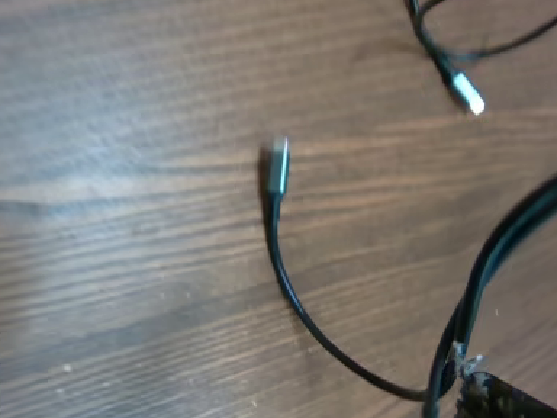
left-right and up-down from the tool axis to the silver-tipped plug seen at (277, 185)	2 centimeters right, then 2 centimeters down
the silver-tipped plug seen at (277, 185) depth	26 centimeters
